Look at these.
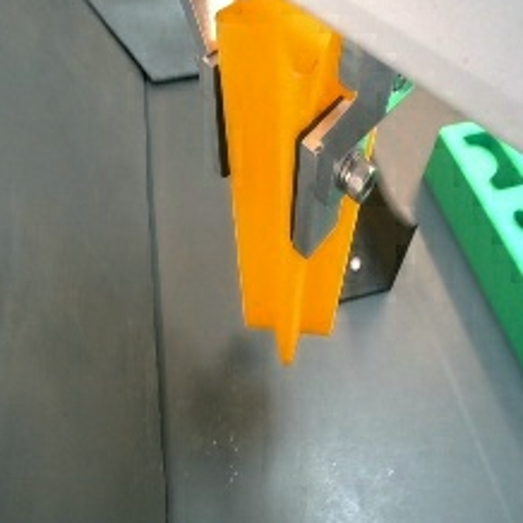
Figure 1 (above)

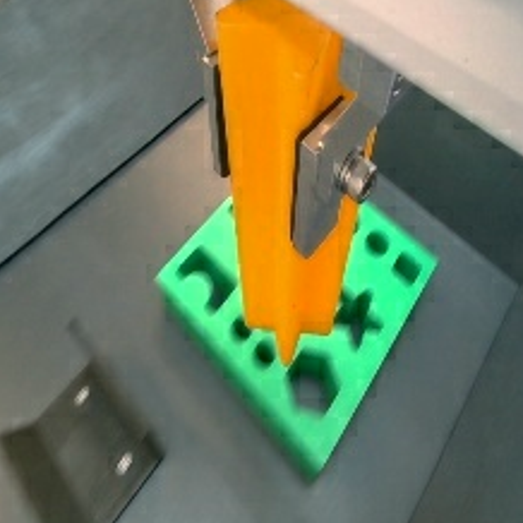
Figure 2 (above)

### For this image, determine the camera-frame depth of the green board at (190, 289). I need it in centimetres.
Approx. 41.1 centimetres.

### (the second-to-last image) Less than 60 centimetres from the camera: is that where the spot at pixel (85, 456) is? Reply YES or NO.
YES.

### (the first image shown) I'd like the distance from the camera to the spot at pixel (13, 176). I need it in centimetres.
Approx. 28.8 centimetres.

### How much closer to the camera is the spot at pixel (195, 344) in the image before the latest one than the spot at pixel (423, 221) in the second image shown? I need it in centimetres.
18.5 centimetres.

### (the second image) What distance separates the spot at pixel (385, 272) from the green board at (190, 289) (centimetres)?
Approx. 21.9 centimetres.

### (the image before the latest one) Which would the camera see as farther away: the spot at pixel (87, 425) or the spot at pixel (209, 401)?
The spot at pixel (209, 401).

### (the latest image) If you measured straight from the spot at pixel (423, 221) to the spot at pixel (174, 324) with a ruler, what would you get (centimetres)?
Approx. 35.2 centimetres.

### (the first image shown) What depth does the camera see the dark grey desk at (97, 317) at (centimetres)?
Approx. 29.1 centimetres.

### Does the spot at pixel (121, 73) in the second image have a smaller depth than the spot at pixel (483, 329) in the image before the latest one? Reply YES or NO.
NO.

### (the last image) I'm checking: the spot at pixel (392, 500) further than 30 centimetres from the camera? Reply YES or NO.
YES.

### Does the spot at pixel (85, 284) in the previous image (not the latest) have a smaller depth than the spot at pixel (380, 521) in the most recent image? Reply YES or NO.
YES.

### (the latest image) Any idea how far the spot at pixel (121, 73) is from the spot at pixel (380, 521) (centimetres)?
Approx. 54.5 centimetres.

